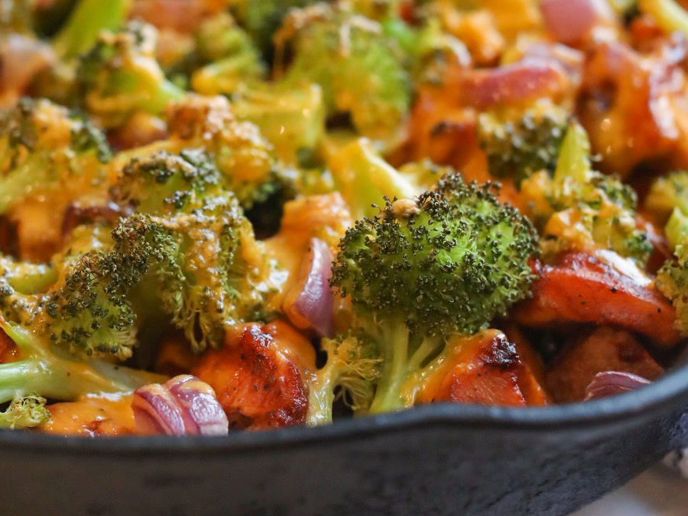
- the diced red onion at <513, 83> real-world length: 2.7 cm
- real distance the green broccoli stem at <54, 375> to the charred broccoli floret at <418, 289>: 8.5 cm
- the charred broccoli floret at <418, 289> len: 6.6 cm
